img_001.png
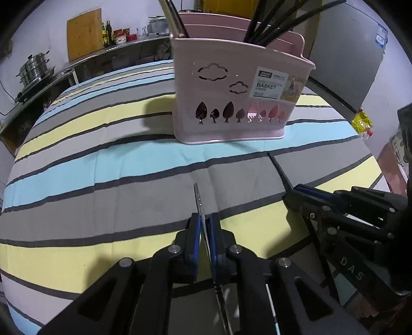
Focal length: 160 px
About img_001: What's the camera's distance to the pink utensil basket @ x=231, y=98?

13.5 centimetres.

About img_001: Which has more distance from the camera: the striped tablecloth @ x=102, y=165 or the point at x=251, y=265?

The striped tablecloth @ x=102, y=165.

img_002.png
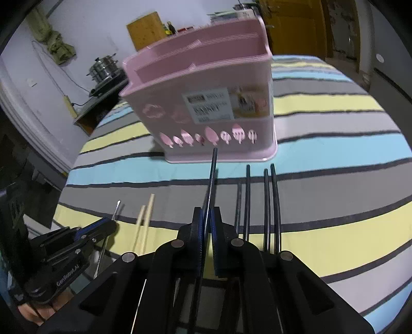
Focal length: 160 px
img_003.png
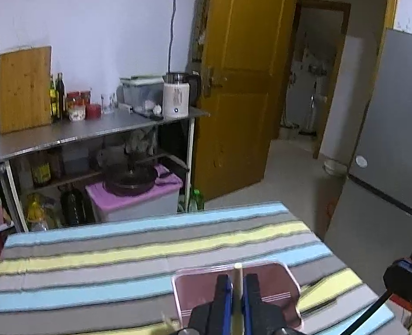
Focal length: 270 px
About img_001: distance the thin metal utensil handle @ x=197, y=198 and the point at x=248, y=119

10.1 centimetres.

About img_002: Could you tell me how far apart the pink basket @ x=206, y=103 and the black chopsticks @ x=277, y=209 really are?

11.1 centimetres.

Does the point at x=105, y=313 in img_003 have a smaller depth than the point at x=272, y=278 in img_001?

No.

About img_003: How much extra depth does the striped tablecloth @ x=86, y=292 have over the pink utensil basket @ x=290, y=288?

10.1 centimetres.

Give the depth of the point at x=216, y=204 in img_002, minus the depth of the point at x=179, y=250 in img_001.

7.5 centimetres.

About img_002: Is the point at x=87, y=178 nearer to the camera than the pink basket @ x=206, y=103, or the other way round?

The pink basket @ x=206, y=103.

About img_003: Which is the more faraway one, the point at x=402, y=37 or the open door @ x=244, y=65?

The open door @ x=244, y=65.

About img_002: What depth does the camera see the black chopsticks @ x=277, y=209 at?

13.0 centimetres.

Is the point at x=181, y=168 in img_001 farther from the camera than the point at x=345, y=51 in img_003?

No.

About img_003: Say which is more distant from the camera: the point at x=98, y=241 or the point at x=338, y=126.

The point at x=338, y=126.

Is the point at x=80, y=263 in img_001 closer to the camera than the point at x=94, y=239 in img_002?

Yes.

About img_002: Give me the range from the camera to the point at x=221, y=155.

17.5 centimetres.

